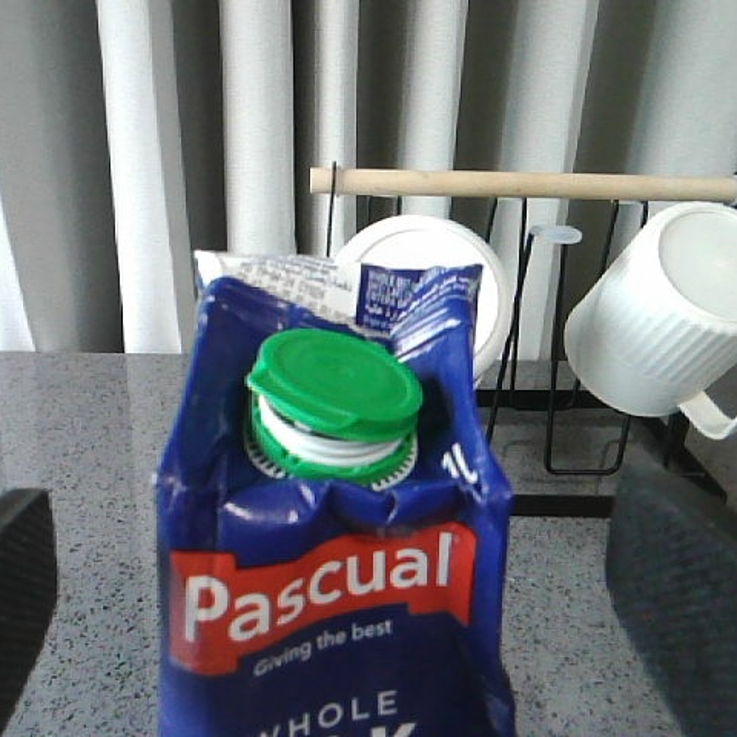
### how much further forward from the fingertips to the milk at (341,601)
About 0.3 inches along the axis.

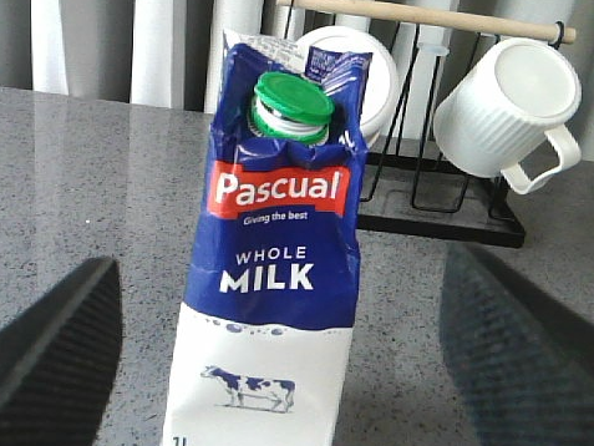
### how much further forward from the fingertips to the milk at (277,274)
About 3.9 inches along the axis.

